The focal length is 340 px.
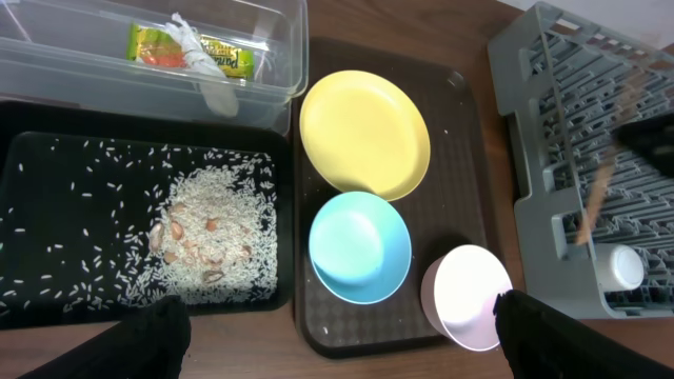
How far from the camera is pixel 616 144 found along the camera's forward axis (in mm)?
368

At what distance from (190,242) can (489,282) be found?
0.362 metres

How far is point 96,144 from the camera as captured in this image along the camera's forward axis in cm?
33.6

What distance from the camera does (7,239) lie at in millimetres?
291

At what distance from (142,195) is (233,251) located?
10.5 cm

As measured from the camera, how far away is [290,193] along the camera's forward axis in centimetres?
38.2

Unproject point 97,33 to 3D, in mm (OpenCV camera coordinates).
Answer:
(-265, -171, 370)

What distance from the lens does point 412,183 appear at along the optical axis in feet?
1.482

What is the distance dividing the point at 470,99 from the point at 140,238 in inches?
19.59

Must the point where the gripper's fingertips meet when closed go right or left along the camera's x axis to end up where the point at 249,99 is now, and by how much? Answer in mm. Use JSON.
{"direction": "left", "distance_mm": 89}

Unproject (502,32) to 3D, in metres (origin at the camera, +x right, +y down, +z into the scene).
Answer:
(0.286, -0.276, 0.594)

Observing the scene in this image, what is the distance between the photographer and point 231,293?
1.130 ft

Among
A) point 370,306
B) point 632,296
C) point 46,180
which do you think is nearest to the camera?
point 46,180

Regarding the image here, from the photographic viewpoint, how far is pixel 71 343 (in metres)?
0.289

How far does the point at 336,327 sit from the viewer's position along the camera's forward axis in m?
0.375

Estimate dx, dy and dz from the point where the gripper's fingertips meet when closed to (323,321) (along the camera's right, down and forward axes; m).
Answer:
(-0.016, 0.110, 0.276)

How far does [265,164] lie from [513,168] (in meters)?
0.401

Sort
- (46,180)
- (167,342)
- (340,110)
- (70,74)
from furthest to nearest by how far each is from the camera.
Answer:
(340,110)
(46,180)
(70,74)
(167,342)

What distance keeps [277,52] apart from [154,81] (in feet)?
0.521

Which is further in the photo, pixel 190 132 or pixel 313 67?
pixel 313 67

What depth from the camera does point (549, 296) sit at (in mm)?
463

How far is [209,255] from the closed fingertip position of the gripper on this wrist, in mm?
284

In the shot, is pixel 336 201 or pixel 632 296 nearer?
pixel 336 201

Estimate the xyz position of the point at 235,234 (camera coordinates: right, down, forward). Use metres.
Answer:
(-0.110, 0.047, 0.360)

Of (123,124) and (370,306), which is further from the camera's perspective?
(370,306)

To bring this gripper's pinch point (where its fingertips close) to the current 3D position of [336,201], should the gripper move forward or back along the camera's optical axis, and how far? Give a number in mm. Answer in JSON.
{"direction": "forward", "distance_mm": 281}

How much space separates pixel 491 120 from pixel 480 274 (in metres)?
0.268
